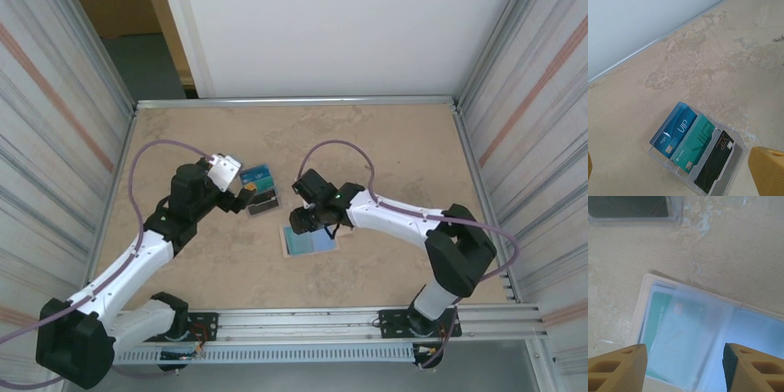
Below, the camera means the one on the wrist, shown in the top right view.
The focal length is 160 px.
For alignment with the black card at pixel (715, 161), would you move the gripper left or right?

My answer: right.

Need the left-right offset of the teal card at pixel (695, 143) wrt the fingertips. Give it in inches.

Maybe 1.6 in to the right.

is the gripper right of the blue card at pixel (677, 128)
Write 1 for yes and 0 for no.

0

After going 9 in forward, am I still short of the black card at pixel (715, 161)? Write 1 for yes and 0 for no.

0

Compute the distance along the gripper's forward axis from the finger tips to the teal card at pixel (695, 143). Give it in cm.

Something like 12.0 cm.

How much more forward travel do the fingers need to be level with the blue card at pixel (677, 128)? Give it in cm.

Close to 13.7 cm.

